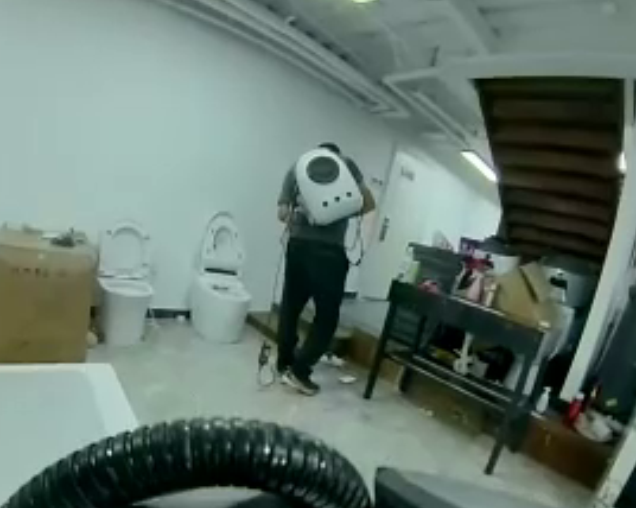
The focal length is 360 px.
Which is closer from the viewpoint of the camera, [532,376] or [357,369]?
[532,376]

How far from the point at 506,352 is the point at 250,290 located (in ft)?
7.534

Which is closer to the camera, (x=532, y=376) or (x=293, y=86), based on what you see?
(x=532, y=376)

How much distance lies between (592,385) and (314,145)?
3099mm

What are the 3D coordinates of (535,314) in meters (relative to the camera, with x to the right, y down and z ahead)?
(1.309, 0.342, 1.912)

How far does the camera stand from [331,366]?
269.3cm

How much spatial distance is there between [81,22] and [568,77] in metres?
3.492

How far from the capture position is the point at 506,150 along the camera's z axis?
3.209m

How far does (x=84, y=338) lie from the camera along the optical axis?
181.8 cm

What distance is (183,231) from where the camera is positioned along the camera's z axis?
2848 mm

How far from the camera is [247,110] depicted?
299.0 centimetres

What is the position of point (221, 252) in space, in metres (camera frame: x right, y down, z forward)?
(-0.806, -0.018, 2.983)

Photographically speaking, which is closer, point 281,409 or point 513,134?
point 281,409

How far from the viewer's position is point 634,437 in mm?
1101

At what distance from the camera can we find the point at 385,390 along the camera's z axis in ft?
8.068

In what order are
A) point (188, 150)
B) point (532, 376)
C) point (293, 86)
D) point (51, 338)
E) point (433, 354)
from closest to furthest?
point (51, 338) < point (532, 376) < point (433, 354) < point (188, 150) < point (293, 86)

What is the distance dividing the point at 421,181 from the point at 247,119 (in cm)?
258.0

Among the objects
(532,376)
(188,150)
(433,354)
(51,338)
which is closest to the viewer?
(51,338)

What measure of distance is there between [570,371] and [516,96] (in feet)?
7.579

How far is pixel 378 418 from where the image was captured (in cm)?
200.3

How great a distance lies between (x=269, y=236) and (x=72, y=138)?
1.812 metres

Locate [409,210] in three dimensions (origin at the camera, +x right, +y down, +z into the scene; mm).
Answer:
(1200, -596, 4653)

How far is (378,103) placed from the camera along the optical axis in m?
3.559
